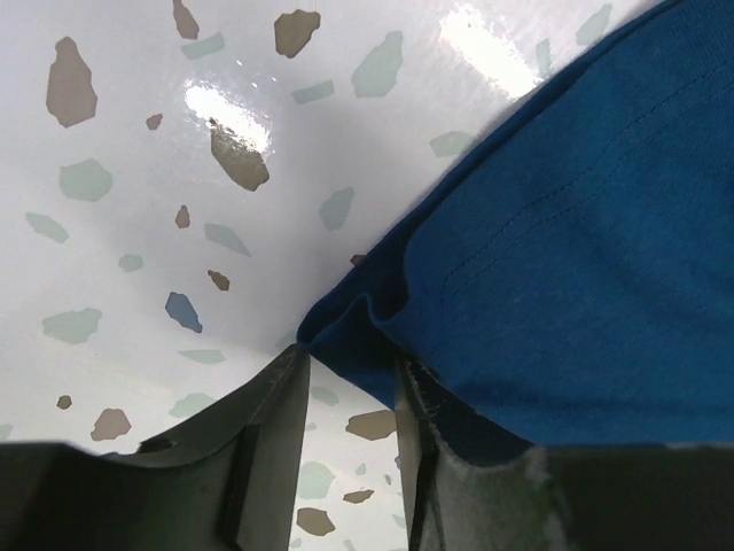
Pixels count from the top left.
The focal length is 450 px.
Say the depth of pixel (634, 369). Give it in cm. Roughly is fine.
15 cm
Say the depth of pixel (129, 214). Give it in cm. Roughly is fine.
13 cm
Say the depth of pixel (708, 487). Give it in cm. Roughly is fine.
3 cm
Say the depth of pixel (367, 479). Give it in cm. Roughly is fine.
18 cm
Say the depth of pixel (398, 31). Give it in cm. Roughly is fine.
11 cm
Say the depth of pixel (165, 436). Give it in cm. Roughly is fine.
8 cm
